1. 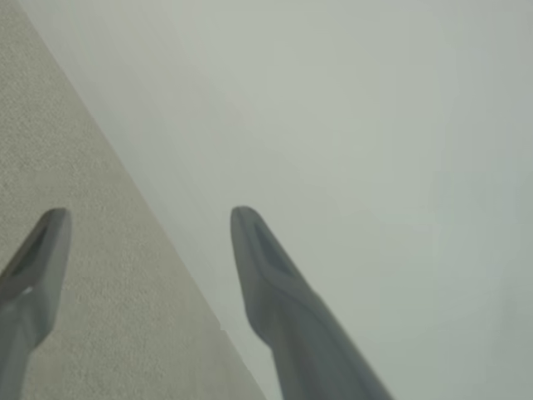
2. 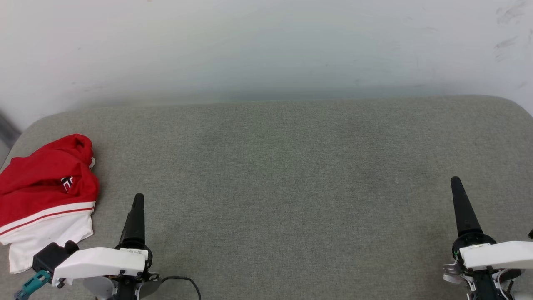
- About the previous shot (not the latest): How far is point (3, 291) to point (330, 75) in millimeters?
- 599 millimetres.
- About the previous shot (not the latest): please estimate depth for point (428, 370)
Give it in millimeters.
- 1051 millimetres.
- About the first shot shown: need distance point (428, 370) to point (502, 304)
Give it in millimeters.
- 234 millimetres.
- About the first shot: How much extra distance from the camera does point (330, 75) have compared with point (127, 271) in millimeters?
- 271 millimetres.
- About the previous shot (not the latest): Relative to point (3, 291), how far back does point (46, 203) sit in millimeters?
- 193 millimetres.
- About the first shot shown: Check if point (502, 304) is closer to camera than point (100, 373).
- Nope.
